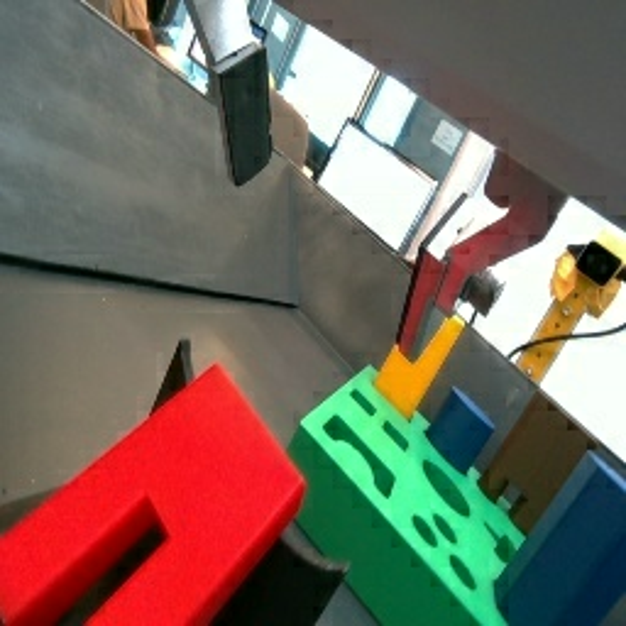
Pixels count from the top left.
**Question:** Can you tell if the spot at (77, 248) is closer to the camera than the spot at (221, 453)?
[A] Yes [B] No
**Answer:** B

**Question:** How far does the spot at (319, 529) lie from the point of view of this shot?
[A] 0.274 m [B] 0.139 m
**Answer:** A

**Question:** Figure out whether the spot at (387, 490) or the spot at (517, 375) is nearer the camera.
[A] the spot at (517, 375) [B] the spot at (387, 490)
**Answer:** B

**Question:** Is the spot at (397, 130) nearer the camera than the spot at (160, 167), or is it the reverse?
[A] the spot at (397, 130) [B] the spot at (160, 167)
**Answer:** B

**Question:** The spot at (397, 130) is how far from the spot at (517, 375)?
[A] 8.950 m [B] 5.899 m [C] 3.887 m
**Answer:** C

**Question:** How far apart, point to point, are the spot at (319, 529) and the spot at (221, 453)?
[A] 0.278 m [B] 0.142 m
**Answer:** B

